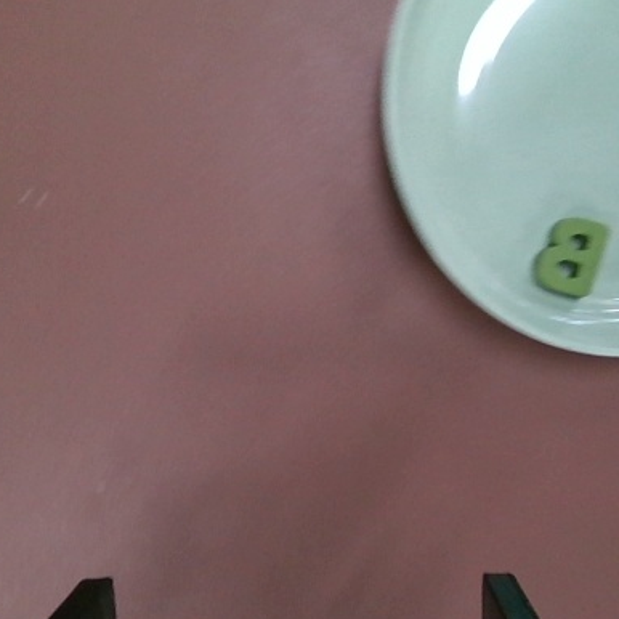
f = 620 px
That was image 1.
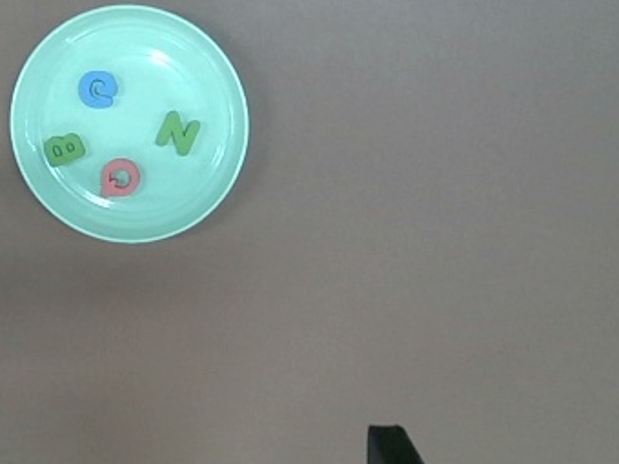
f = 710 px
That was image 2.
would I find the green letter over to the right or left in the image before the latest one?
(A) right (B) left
A
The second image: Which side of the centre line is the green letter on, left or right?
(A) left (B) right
A
